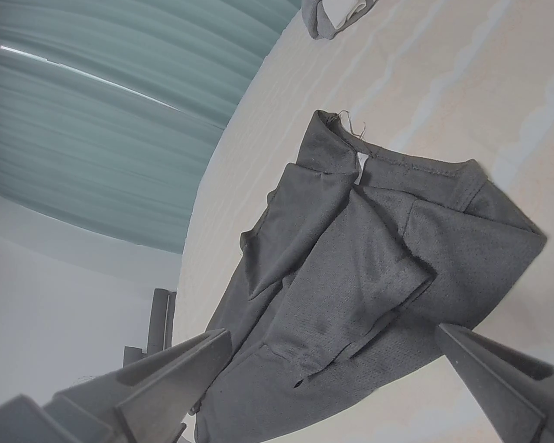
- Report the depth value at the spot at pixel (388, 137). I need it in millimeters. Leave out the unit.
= 155
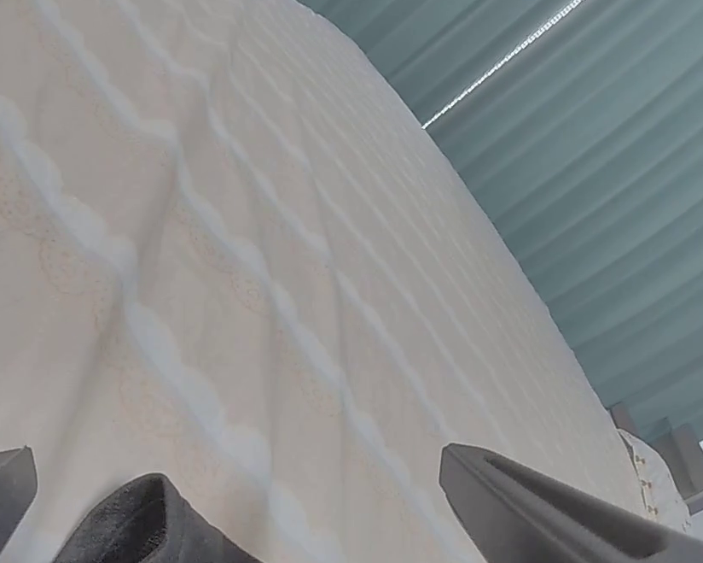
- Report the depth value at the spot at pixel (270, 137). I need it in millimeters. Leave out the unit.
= 322
